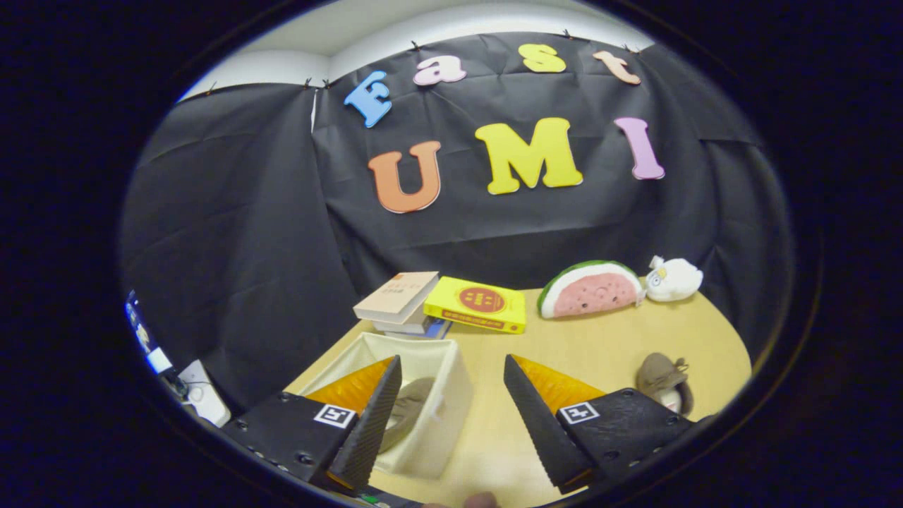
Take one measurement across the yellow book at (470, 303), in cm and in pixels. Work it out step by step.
Physical span: about 25.7 cm
Opposite edges: (428, 295), (526, 314)
Apparent span = sqrt((526 - 428)^2 + (314 - 295)^2) = 100 px
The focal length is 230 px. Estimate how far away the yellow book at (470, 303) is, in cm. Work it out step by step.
Depth = focal length * physical span / apparent span = 230 * 25.7 / 100 = 59.1 cm
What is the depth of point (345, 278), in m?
0.99
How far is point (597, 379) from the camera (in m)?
0.31
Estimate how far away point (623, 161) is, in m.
0.58
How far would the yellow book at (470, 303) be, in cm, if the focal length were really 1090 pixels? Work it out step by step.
Depth = focal length * physical span / apparent span = 1090 * 25.7 / 100 = 280.1 cm
